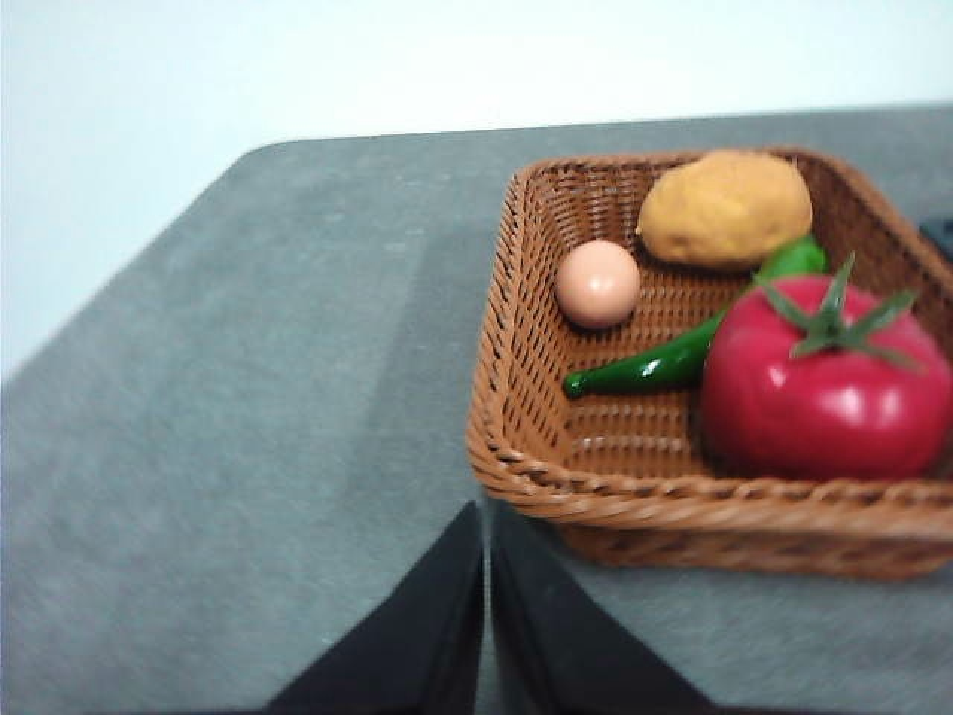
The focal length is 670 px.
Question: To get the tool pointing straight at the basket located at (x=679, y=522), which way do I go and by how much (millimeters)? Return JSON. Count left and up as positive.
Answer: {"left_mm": -54, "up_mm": -40}

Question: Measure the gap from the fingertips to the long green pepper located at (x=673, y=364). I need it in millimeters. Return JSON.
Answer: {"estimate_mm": 196}

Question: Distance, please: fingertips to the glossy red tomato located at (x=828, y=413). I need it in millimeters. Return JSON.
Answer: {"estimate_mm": 136}

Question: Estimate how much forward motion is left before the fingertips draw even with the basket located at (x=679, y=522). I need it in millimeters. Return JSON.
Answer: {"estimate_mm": 59}

